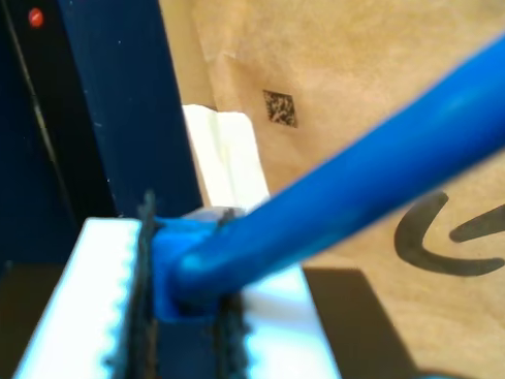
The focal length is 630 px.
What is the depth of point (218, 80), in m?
0.34
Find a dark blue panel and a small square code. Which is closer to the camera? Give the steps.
Dark blue panel: pixel (124, 111), depth ≈ 45.0 cm
Small square code: pixel (280, 108), depth ≈ 33.0 cm
Compare the depths: 33.0 < 45.0
Closer: small square code
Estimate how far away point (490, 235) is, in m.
0.32
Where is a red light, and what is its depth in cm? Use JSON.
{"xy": [35, 17], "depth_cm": 42.8}
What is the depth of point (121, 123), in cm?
45.9
